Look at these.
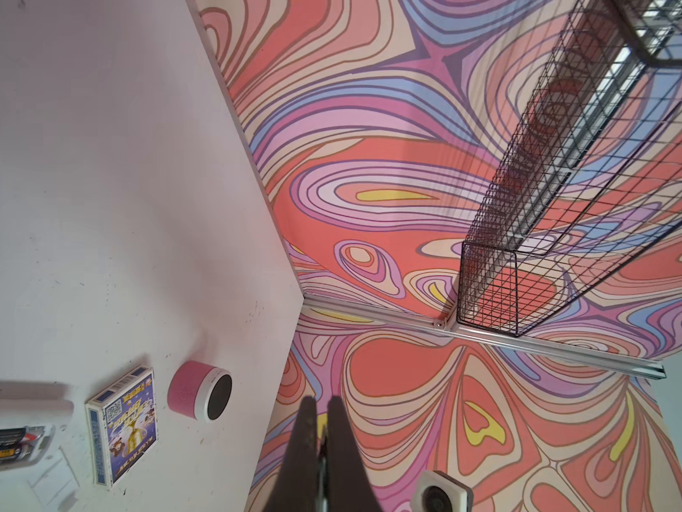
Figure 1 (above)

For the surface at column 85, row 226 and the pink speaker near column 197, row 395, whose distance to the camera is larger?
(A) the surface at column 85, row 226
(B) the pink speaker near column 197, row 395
(B)
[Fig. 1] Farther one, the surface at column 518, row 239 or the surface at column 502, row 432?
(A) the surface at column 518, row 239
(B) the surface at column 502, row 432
(B)
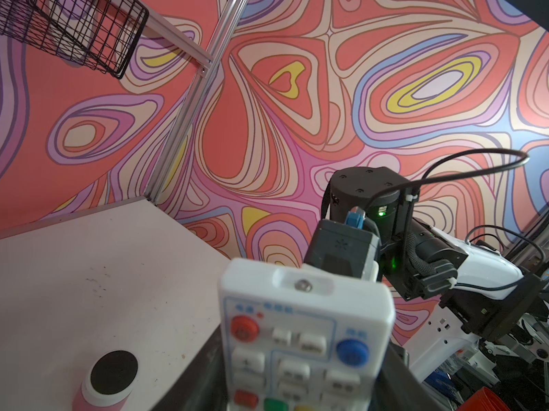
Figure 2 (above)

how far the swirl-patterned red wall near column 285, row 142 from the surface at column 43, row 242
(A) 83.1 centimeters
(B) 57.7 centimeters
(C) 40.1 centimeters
(B)
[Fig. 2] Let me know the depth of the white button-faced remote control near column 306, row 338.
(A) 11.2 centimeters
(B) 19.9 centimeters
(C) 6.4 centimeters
(C)
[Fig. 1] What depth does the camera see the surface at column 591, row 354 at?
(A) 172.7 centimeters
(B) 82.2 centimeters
(B)
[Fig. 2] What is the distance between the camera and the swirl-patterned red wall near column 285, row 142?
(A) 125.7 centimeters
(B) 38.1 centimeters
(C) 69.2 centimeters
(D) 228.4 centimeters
(C)
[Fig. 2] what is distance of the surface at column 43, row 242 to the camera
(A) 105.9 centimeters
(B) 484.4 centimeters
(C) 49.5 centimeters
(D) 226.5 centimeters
(C)
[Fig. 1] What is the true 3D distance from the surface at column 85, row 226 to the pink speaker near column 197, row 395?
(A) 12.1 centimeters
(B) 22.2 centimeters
(B)
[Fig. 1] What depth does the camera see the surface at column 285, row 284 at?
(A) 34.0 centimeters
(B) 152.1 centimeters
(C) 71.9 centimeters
(C)
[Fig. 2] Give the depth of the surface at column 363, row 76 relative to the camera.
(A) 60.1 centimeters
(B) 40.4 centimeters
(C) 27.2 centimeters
(A)
